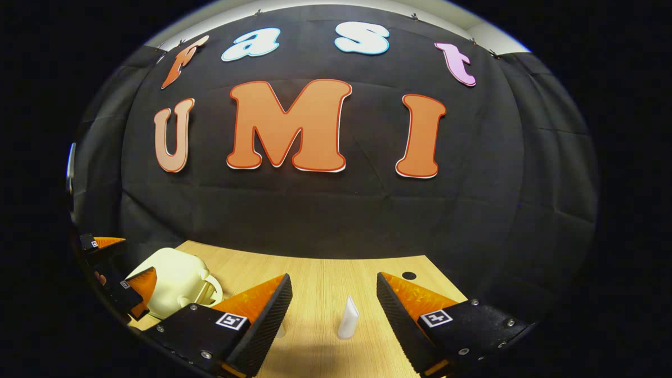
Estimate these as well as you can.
Operator: Checking: how far is the spot at (406, 186) from my camera right now in cm? Round it. Don't use digits.
Robot: fifty-five centimetres
Operator: More than 80 centimetres between the camera and the spot at (320, 212)?
Robot: no
Operator: What's farther from the viewpoint: the spot at (458, 305) or the spot at (375, 151)?
Robot: the spot at (375, 151)
Operator: Please tell me the depth of the spot at (296, 255) as seen from the camera. In cm, please. Round it. Don't use digits.
Robot: sixty-four centimetres
Operator: dist the spot at (320, 212) to the spot at (458, 305) in cm? Round it. Don't use digits.
Robot: fifty-two centimetres
Operator: Depth of the spot at (352, 139) from the viewer in cm? Round it. Don't use digits.
Robot: fifty centimetres
